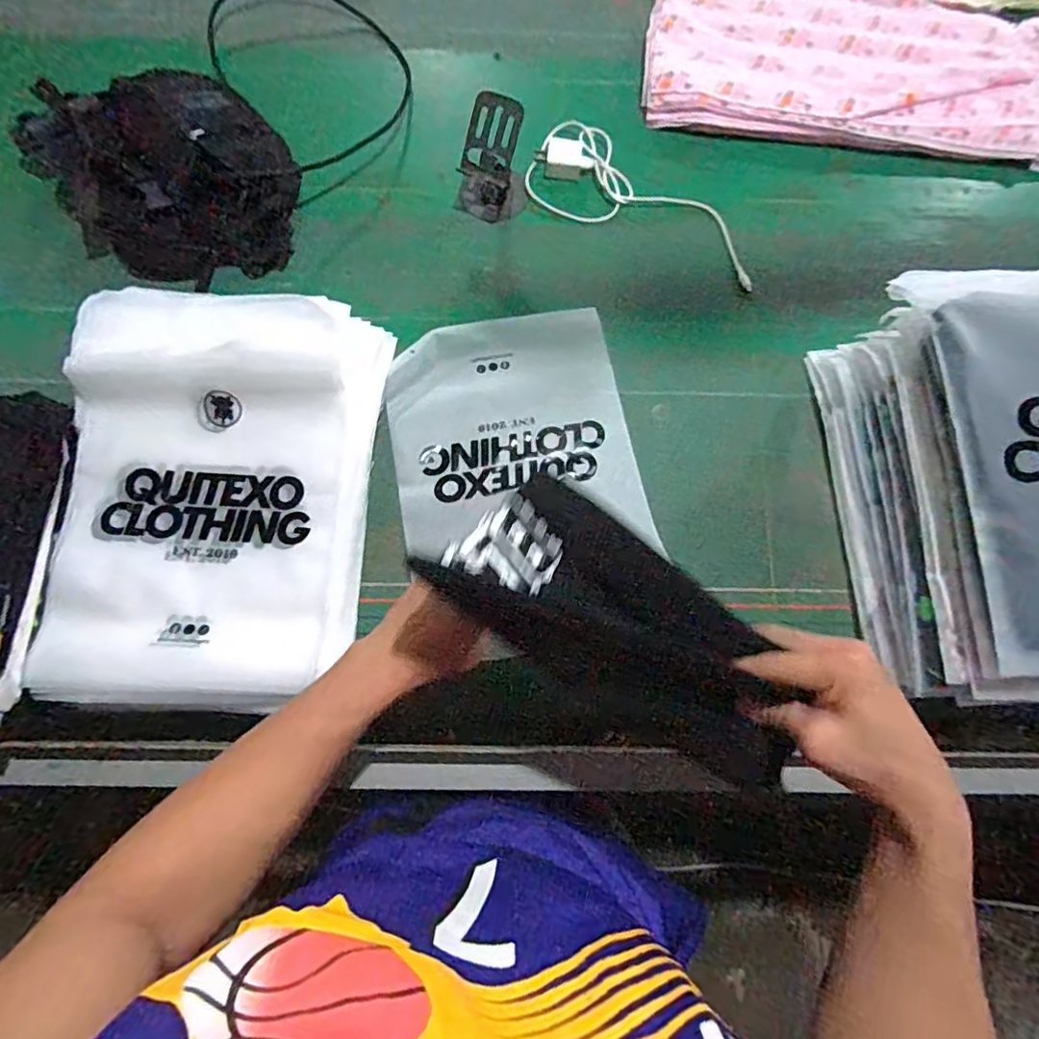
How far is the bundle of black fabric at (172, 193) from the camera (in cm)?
67.1
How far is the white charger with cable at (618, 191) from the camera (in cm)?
70.1
